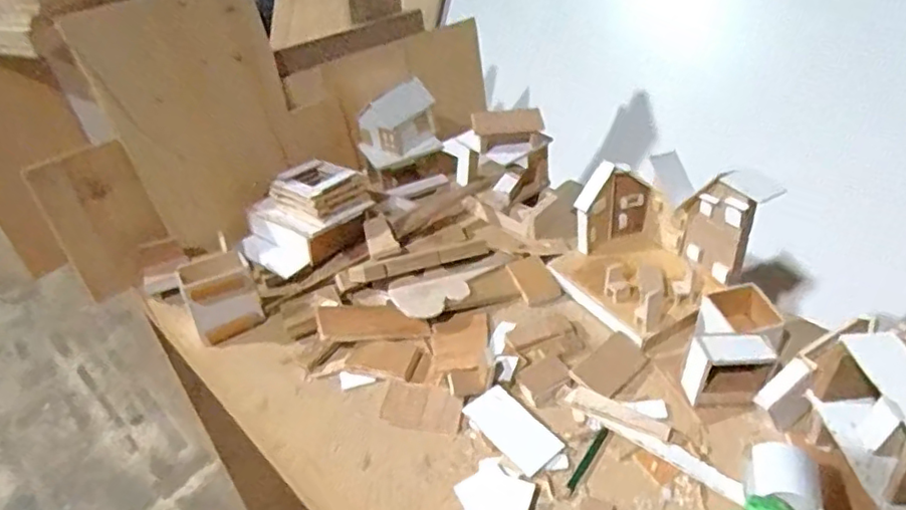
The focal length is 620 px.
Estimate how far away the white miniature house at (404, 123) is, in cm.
96.3
